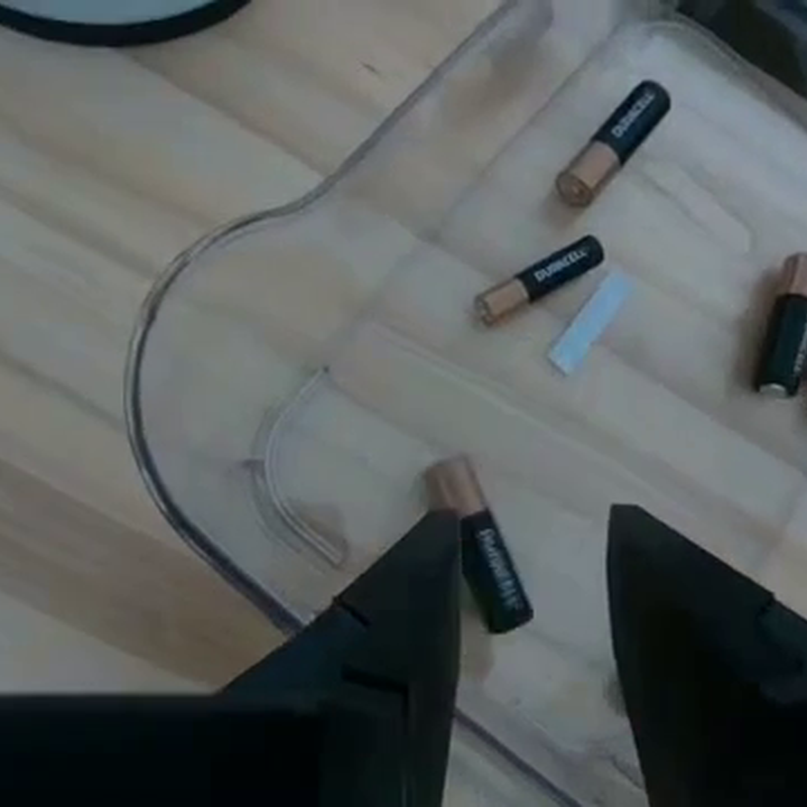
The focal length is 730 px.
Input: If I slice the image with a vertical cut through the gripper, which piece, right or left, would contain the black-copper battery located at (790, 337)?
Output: Right.
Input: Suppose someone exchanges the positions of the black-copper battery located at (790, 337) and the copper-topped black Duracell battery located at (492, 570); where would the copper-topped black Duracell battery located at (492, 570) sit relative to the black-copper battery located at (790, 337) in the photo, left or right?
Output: Right.
